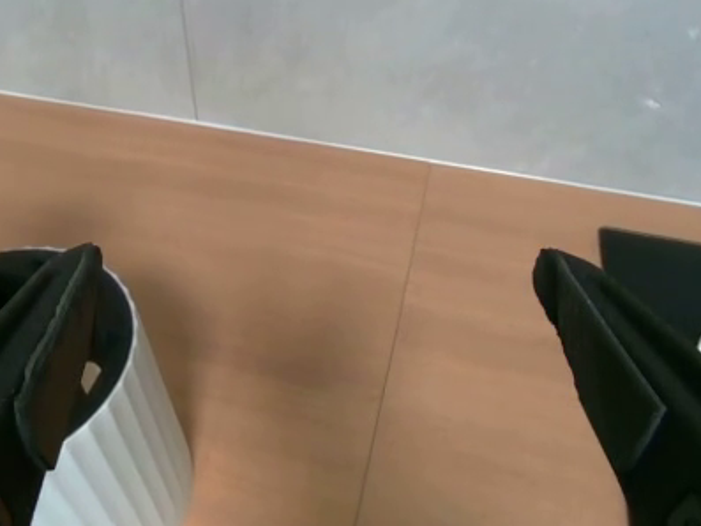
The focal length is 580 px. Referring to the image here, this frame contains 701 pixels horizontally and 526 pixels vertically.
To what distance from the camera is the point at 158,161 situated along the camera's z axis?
2.439 ft

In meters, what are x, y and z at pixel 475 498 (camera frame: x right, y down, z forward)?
(0.097, 0.187, 0.464)

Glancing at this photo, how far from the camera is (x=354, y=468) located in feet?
1.546

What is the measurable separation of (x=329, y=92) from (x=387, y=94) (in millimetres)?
73

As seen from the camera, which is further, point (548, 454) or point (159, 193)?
point (159, 193)

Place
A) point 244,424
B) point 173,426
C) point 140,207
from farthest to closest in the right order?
point 140,207
point 244,424
point 173,426

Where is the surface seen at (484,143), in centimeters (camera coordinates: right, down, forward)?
(16.4, -14.8, 74.8)

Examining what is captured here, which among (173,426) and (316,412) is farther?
(316,412)

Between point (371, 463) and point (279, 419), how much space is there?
8.7cm

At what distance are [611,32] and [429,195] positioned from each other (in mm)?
244

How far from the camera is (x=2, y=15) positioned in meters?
0.735

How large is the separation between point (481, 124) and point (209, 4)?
0.359m

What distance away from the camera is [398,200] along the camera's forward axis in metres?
0.697

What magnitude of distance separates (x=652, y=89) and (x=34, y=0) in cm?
75.4

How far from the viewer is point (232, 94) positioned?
2.502 feet

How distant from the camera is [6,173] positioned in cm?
72.6

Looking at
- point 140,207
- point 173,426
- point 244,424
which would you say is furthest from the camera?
point 140,207

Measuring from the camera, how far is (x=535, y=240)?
0.656m

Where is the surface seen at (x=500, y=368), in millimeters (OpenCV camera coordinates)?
(139, 100, 561)

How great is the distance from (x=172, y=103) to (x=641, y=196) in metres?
0.625

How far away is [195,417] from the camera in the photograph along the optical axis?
489mm

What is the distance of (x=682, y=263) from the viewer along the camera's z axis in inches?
26.38
